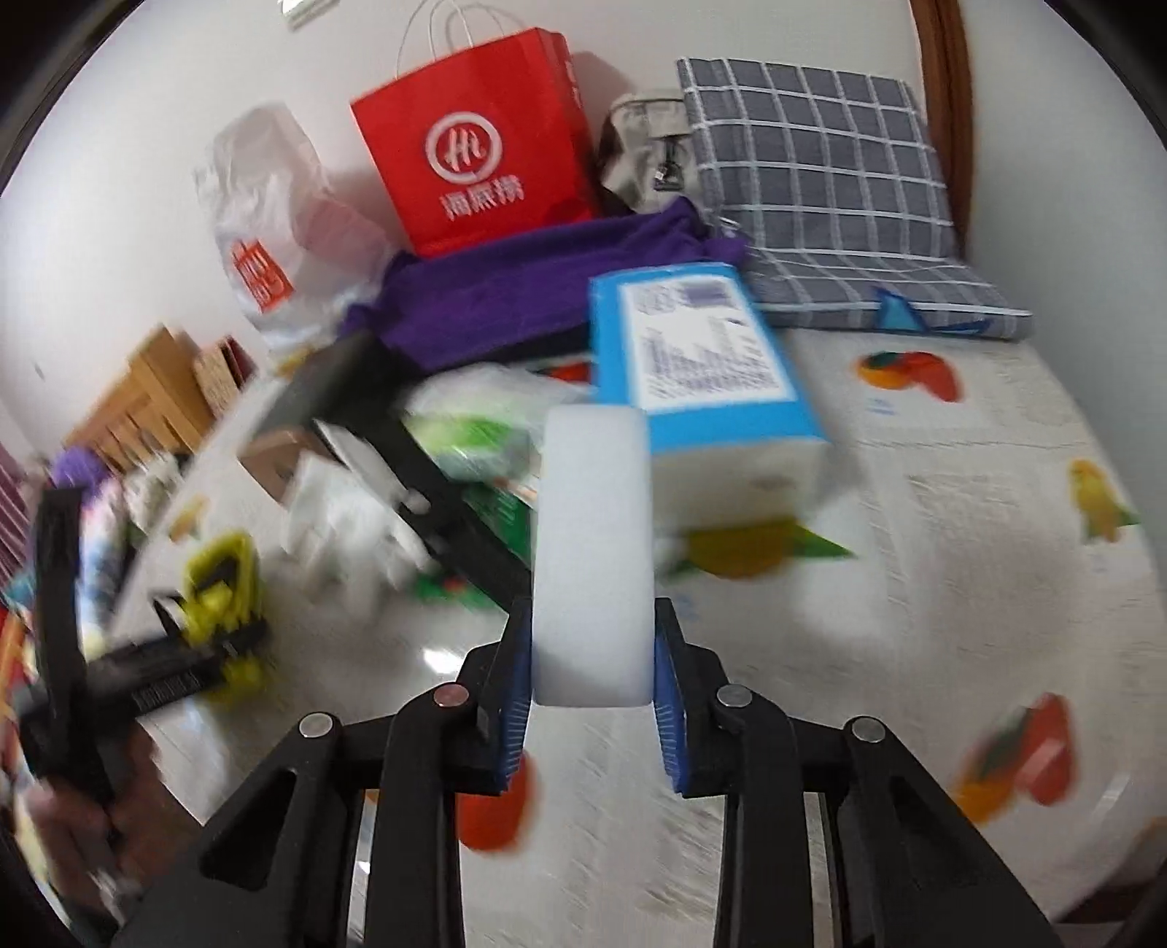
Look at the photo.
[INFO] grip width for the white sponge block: 1 in
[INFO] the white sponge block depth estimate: 4 in
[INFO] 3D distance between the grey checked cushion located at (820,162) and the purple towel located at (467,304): 15 in
